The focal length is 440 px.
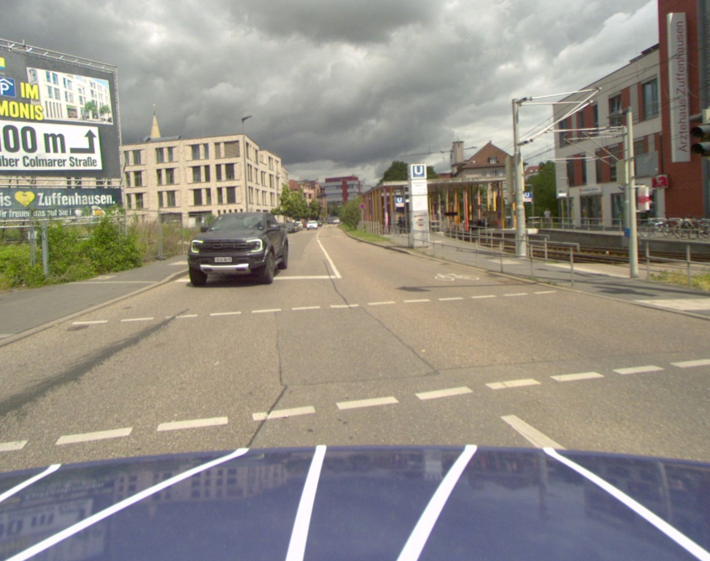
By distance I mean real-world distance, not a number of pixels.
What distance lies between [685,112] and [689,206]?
5.67 metres

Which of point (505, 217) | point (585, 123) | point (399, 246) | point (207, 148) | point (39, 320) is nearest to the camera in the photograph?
point (39, 320)

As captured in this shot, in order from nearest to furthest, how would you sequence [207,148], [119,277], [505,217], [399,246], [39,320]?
[39,320] < [119,277] < [399,246] < [505,217] < [207,148]

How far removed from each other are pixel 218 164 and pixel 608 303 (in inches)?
2434

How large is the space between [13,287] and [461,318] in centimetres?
1046

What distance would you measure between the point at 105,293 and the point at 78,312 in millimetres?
2101

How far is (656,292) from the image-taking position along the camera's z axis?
9.85m

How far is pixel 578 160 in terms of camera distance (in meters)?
41.7

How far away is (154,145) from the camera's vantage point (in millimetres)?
63368

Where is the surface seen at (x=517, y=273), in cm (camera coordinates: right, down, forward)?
(468, -29, 1344)

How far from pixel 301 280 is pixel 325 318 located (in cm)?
481

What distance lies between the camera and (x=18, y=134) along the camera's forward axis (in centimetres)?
1288

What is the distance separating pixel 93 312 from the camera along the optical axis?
26.8ft

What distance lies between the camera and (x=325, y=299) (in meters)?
9.38

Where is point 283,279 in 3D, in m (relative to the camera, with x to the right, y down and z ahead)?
(-2.06, -0.06, 12.49)

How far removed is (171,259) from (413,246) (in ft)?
36.1

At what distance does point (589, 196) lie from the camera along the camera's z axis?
40694 mm

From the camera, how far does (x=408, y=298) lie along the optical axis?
377 inches

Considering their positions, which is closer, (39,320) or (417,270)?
(39,320)

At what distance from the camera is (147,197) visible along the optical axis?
64.8m

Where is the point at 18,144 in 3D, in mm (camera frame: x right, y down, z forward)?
(-10771, -4301, 12937)

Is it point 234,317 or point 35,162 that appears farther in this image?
point 35,162
